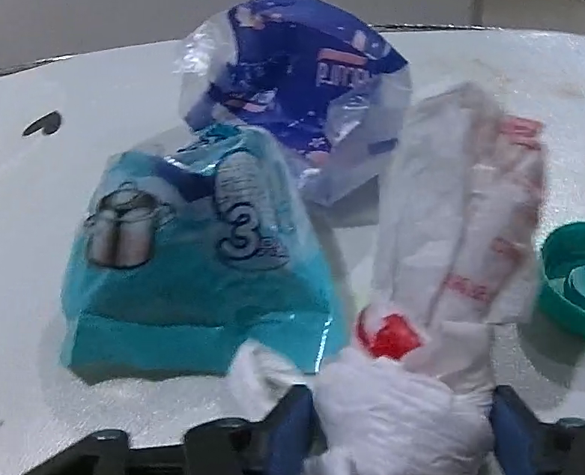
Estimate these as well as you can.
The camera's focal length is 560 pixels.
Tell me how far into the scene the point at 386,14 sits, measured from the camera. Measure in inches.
~34.5 in
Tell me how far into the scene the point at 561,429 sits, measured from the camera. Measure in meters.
~0.096 m
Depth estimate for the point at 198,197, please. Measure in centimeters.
~17.5 cm
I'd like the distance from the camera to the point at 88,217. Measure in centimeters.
~19.6 cm
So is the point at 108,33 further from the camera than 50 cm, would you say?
Yep
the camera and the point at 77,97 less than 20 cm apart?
Nope
